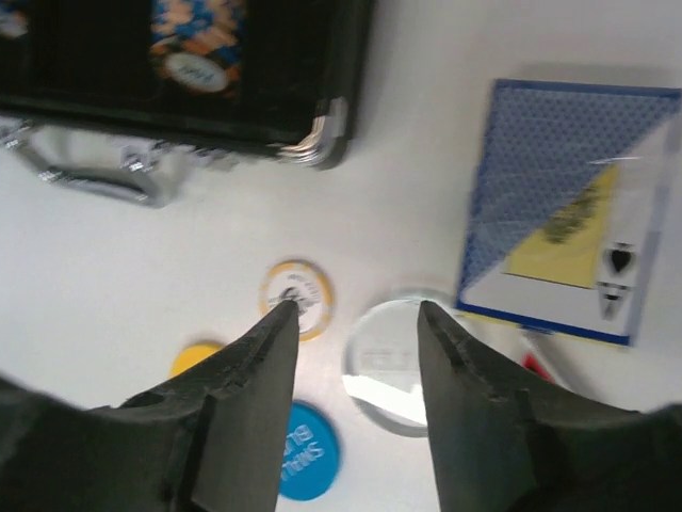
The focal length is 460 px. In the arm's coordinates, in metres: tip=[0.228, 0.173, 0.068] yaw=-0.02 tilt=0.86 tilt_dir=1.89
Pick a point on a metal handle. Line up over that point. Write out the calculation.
Metal handle: at (112, 187)
Where the gripper would land: (410, 280)
Offset right in the image ≈ -0.171 m
Offset up in the image ≈ 0.046 m
Image right, in the arm's axes = (cos(yaw), sin(yaw)) = (cos(-0.02), sin(-0.02)) = (1.000, -0.020)
Image up, in the arm's axes = (-sin(yaw), cos(yaw)) = (0.020, 1.000)
Move = offset right × image right + offset up × image up = -0.171 × (1.000, -0.020) + 0.046 × (0.020, 1.000) = (-0.170, 0.049) m
Target = tip + move = (0.228, 0.173) + (-0.170, 0.049) = (0.058, 0.222) m
Distance to move = √((-0.170)² + 0.049²) = 0.177 m
Already lined up (within 0.02 m)? 0.177 ≥ 0.02, so no
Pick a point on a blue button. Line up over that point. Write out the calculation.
Blue button: at (310, 466)
Where the gripper would land: (410, 280)
Offset right in the image ≈ -0.048 m
Offset up in the image ≈ -0.096 m
Image right, in the arm's axes = (cos(yaw), sin(yaw)) = (cos(-0.02), sin(-0.02)) = (1.000, -0.020)
Image up, in the arm's axes = (-sin(yaw), cos(yaw)) = (0.020, 1.000)
Move = offset right × image right + offset up × image up = -0.048 × (1.000, -0.020) + (-0.096) × (0.020, 1.000) = (-0.050, -0.095) m
Target = tip + move = (0.228, 0.173) + (-0.050, -0.095) = (0.178, 0.078) m
Distance to move = √((-0.050)² + (-0.095)²) = 0.107 m
Already lined up (within 0.02 m)? 0.107 ≥ 0.02, so no
